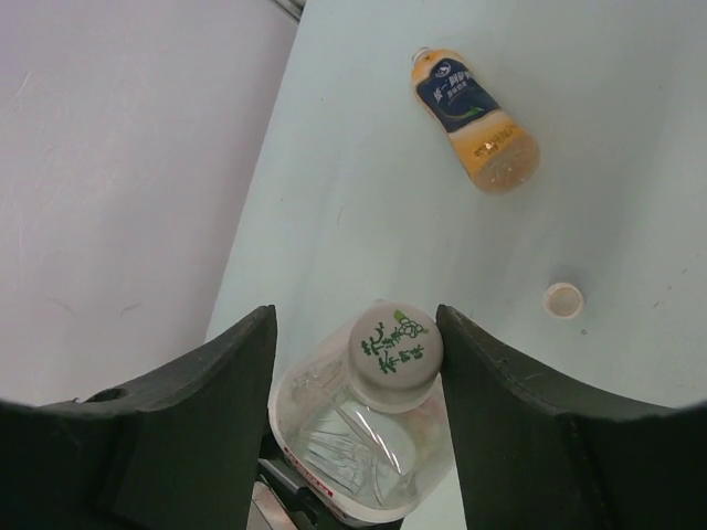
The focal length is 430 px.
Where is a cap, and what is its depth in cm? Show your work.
Pixel: (396, 348)
Endpoints: (391, 412), (398, 303)
Span in the image = sqrt((398 - 391)**2 + (412 - 303)**2) = 109 px
Real span ~ 3.4 cm
Depth = focal length * real span / span in the image = 430 * 3.4 / 109 = 13.4 cm
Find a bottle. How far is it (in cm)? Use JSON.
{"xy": [499, 155], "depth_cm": 39.3}
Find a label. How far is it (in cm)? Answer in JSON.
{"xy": [450, 91], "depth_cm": 44.3}
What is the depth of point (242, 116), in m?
0.789
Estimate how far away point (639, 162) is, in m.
0.364
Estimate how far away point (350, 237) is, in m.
0.572
